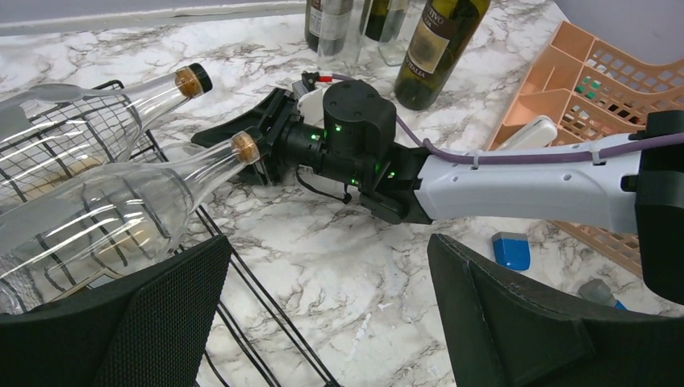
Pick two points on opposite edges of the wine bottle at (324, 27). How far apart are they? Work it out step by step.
True size ≈ 7.0 cm
Opposite edges: (305, 27), (347, 27)
Size in the image = 347 - 305 = 42 px
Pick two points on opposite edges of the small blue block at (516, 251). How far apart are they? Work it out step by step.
True size ≈ 4.6 cm
Opposite edges: (494, 251), (529, 251)
Size in the image = 529 - 494 = 35 px
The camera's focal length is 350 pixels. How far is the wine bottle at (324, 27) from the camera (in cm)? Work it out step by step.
Depth = focal length · true size / size in the image = 350 · 7.0 / 42 = 58.3 cm
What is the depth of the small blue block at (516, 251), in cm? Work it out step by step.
Depth = focal length · true size / size in the image = 350 · 4.6 / 35 = 46.0 cm
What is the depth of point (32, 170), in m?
0.313
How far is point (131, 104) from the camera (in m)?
0.340
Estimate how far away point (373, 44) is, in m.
0.629
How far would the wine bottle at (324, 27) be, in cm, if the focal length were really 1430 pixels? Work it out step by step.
Depth = focal length · true size / size in the image = 1430 · 7.0 / 42 = 238.3 cm
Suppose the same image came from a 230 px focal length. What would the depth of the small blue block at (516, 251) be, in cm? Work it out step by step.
Depth = focal length · true size / size in the image = 230 · 4.6 / 35 = 30.2 cm
